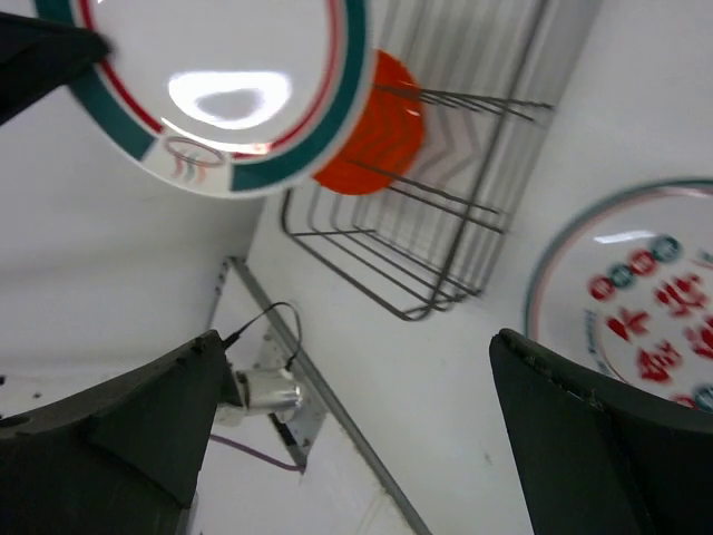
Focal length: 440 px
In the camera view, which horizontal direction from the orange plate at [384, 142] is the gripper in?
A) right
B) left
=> B
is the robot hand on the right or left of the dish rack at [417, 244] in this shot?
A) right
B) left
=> B
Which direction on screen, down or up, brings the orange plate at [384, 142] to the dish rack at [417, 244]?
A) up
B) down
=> B
